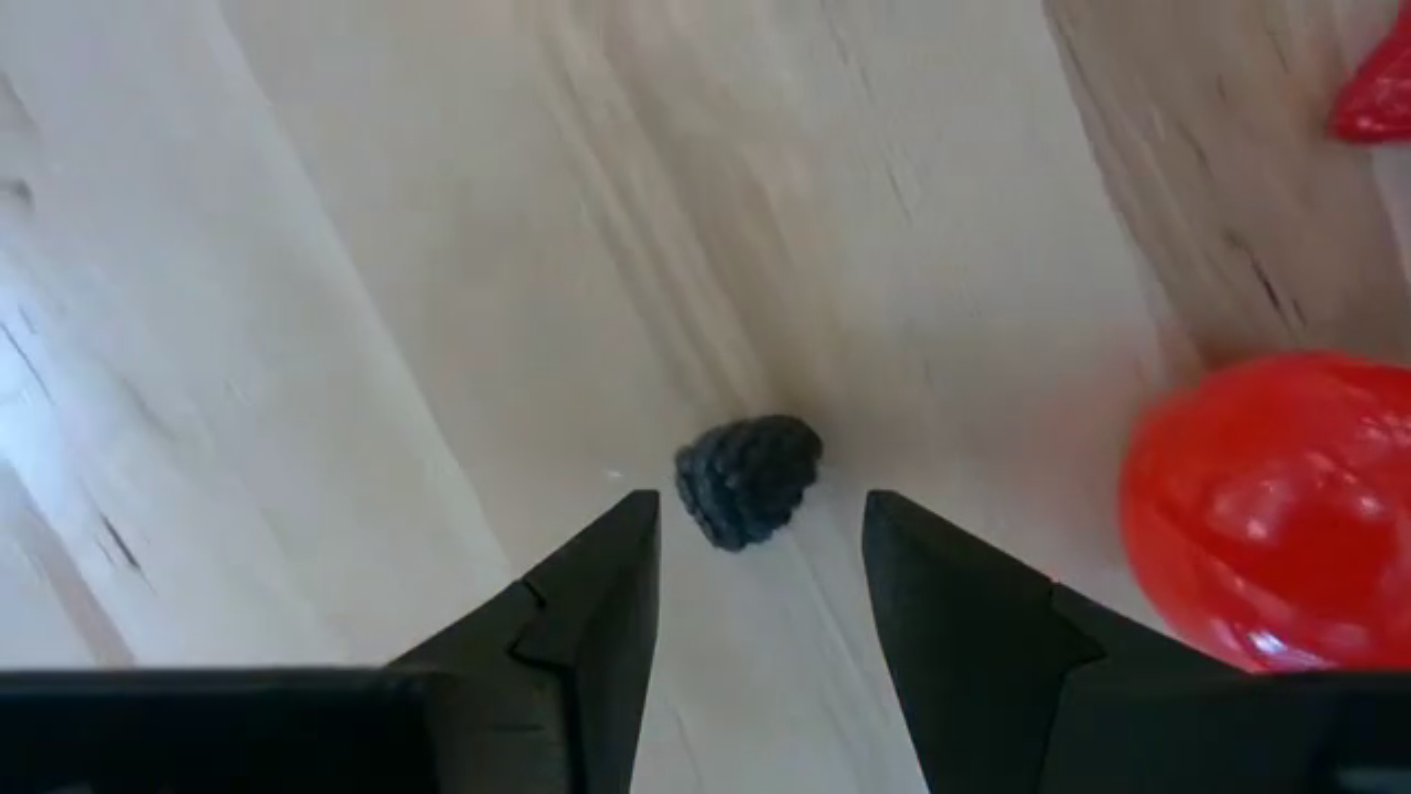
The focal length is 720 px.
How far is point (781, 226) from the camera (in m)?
0.134
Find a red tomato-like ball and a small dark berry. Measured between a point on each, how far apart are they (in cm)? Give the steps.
Red tomato-like ball: pixel (1277, 508), depth ≈ 10.8 cm
Small dark berry: pixel (750, 479), depth ≈ 12.6 cm
Offset across the image ≈ 8.0 cm
Depth offset = 12.6 - 10.8 = 1.8 cm
Total distance = √(offset across the image² + depth offset²) = √(8.0² + 1.8²) = 8.2 cm
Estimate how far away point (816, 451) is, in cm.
13.8
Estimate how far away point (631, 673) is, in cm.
8.2
